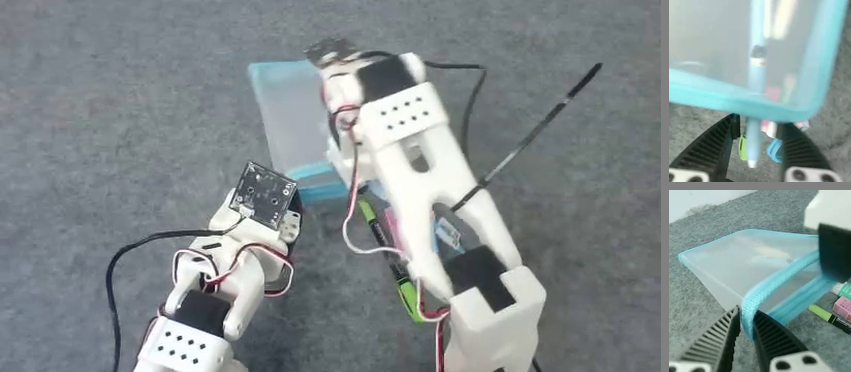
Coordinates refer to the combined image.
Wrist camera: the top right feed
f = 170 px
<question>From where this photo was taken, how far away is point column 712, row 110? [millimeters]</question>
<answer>215 millimeters</answer>
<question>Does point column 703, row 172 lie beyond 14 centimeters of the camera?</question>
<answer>no</answer>
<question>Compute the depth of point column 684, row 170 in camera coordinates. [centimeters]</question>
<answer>7.3 centimeters</answer>
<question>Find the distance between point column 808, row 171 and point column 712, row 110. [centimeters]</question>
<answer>16.2 centimeters</answer>
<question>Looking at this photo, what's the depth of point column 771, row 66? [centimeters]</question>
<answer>17.3 centimeters</answer>
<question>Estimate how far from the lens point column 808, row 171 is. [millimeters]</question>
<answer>76 millimeters</answer>
